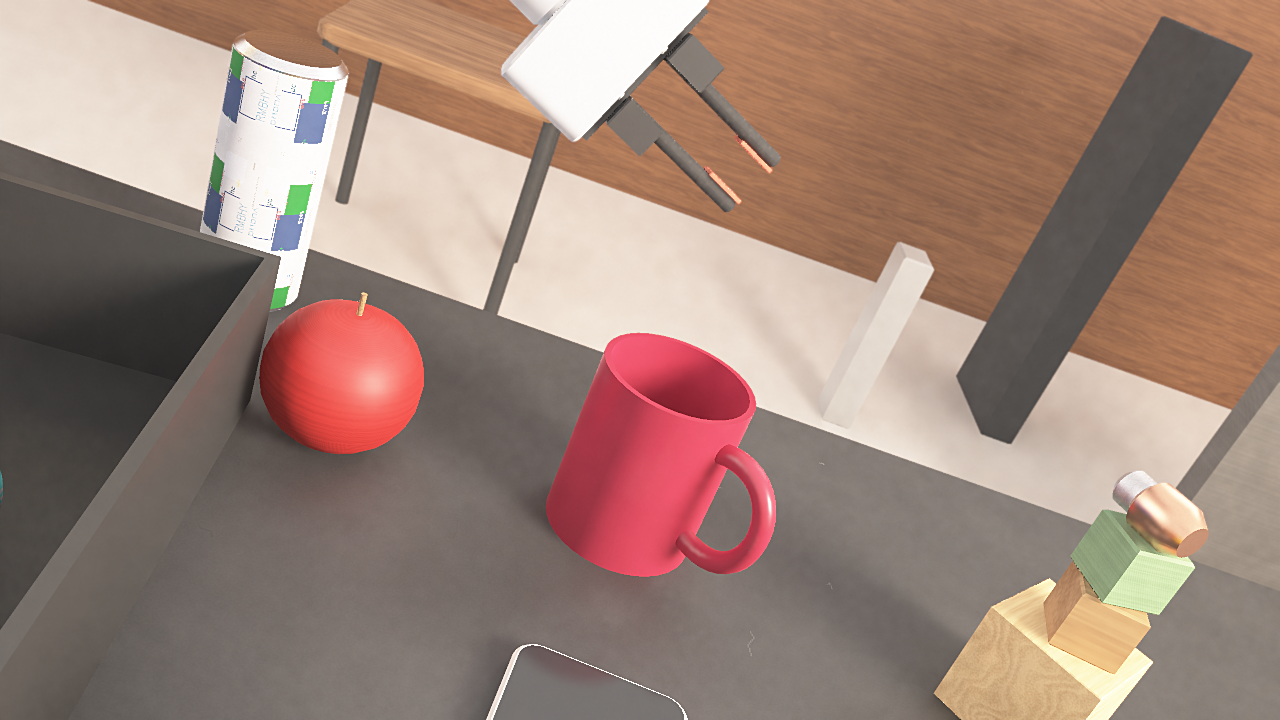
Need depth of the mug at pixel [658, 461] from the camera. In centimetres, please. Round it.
44

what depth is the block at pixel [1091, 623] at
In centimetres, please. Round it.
43

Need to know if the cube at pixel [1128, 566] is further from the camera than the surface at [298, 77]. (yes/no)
No.

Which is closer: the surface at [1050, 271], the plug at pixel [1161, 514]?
plug at pixel [1161, 514]

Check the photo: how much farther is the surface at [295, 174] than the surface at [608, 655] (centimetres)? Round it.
9

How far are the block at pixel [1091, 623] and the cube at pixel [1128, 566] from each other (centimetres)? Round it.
3

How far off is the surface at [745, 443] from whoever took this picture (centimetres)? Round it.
61

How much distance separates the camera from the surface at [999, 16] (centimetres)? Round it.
271

